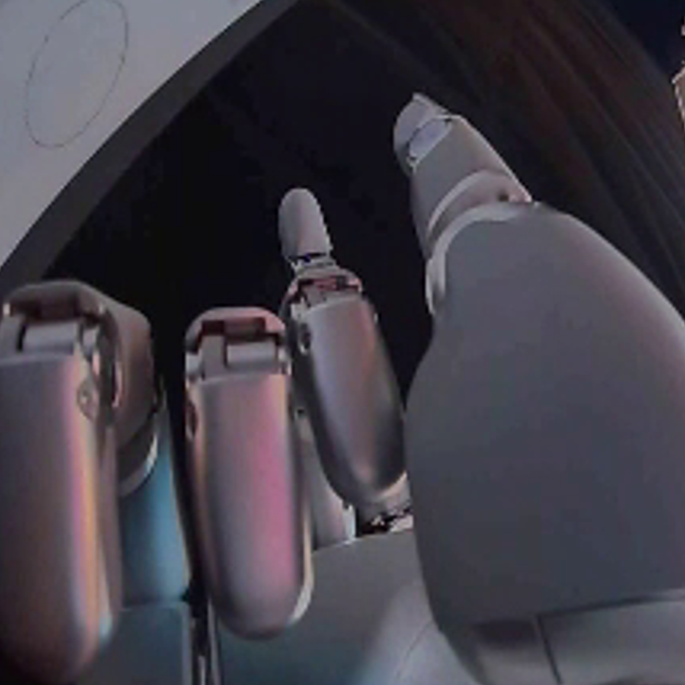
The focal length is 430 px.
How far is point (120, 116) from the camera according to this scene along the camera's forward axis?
0.227 m

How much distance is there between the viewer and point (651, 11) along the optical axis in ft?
6.504

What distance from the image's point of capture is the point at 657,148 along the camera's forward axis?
1.562m

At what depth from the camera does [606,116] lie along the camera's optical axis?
1.271 meters

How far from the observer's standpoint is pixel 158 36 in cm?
21.3

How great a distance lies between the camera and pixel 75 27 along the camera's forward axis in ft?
0.499

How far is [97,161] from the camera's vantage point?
252 mm

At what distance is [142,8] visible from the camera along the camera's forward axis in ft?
0.606

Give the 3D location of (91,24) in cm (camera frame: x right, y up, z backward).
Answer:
(-12.0, 10.9, -16.0)

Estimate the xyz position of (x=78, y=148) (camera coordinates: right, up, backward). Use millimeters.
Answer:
(-148, 79, -207)

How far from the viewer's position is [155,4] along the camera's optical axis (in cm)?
19.2

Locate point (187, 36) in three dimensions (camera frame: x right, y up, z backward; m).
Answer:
(-0.105, 0.150, -0.240)
